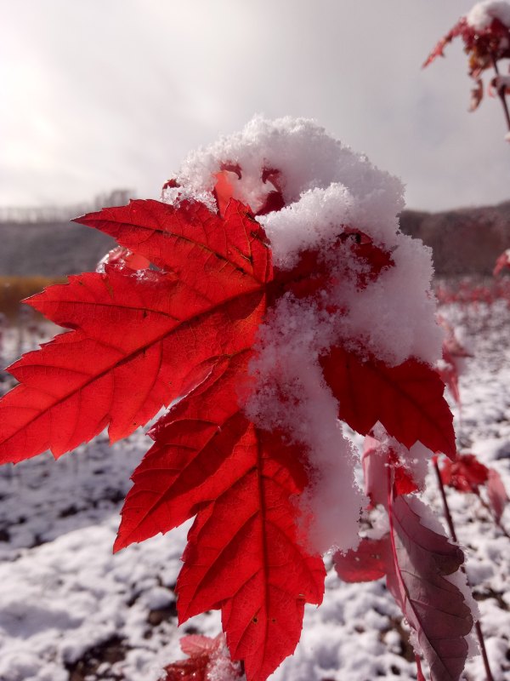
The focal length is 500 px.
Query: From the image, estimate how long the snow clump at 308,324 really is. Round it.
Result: around 3 inches
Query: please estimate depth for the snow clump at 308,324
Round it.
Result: around 4 inches
